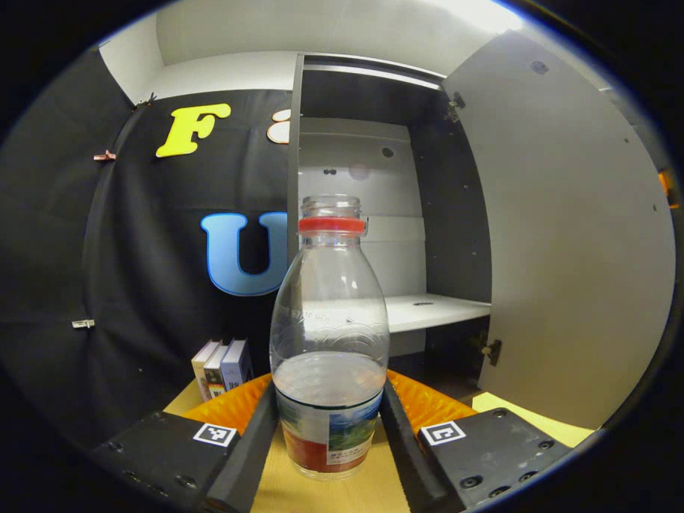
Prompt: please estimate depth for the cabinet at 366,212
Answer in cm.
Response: 62.9 centimeters

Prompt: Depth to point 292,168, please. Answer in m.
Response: 0.310 meters

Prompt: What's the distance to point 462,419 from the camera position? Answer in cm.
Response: 6.7 centimeters

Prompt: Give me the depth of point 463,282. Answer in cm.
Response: 48.8 centimeters

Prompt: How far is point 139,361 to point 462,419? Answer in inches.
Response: 38.6 inches

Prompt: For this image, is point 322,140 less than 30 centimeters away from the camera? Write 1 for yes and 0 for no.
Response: 0

